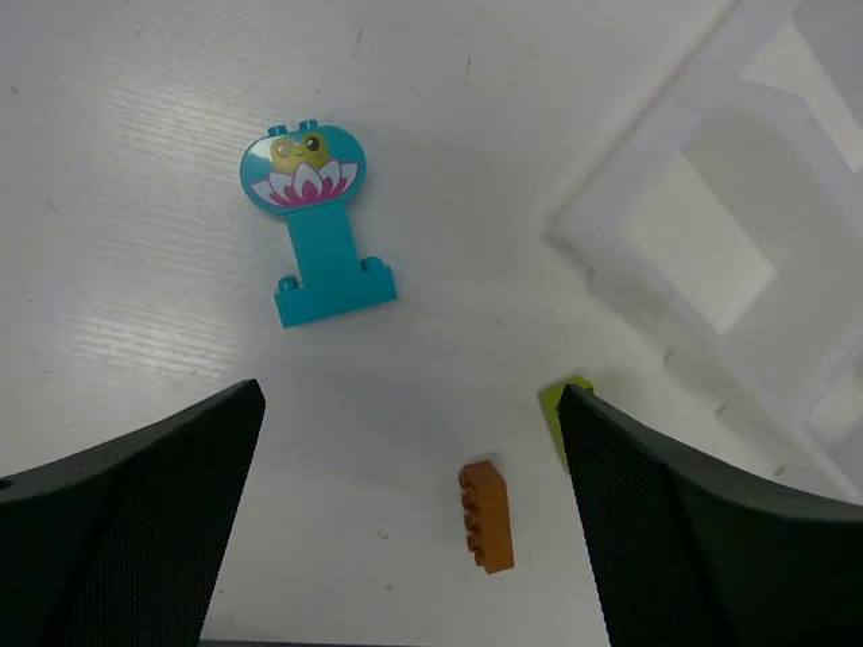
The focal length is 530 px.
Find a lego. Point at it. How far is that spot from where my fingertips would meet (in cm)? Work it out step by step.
Where the fingertips would meet: pixel (408, 389), depth ≈ 14.9 cm
Lego: pixel (483, 502), depth ≈ 32.9 cm
Ahead = object depth - fingertip depth = 32.9 - 14.9 = 18.0 cm
Right of the fingertips ≈ 3.9 cm
Down from the fingertips ≈ 9.2 cm
Total distance = sqrt(ahead^2 + right^2 + down^2) = sqrt(18.0^2 + 3.9^2 + 9.2^2) = 20.6 cm
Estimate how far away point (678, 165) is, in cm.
35.3
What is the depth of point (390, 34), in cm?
29.4
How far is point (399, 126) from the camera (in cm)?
30.4
